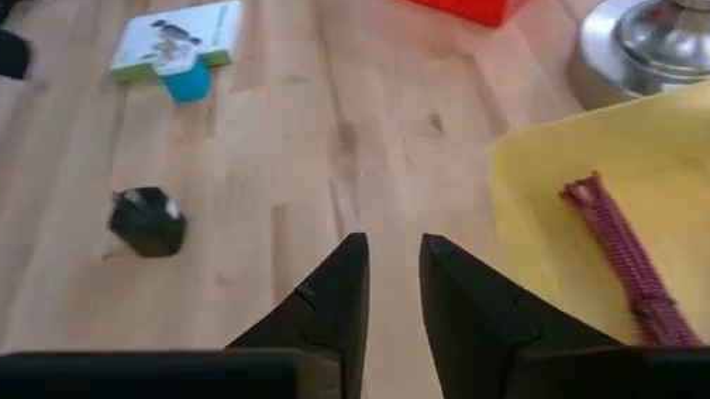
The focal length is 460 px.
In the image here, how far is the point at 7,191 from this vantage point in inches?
14.66

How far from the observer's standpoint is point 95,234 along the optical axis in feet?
1.08

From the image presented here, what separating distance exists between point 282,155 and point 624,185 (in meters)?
0.23

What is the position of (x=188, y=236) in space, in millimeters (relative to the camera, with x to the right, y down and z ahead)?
(-115, 25, 316)

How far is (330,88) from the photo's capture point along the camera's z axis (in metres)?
0.38

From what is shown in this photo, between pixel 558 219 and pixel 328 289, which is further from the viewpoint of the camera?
pixel 558 219

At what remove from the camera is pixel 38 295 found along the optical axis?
0.31 m

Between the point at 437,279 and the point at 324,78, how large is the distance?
12.66 inches

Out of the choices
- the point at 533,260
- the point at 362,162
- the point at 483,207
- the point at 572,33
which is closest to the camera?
the point at 533,260

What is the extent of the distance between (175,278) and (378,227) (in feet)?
0.44

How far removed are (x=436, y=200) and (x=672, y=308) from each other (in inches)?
5.41

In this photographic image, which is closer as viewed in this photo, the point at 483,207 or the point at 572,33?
the point at 483,207

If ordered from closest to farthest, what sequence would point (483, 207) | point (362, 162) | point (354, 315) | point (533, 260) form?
1. point (354, 315)
2. point (533, 260)
3. point (483, 207)
4. point (362, 162)

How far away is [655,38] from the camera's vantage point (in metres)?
0.29

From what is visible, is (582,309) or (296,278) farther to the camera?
(296,278)

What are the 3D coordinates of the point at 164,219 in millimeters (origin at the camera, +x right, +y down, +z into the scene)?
(-121, 12, 290)

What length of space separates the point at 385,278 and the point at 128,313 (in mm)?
162

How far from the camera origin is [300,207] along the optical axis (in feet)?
1.03

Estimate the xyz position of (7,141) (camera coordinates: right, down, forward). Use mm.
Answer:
(-313, -52, 409)

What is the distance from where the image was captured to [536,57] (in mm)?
357

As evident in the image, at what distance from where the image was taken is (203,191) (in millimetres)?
337

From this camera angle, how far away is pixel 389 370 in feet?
0.80

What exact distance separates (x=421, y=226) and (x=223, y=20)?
0.967ft
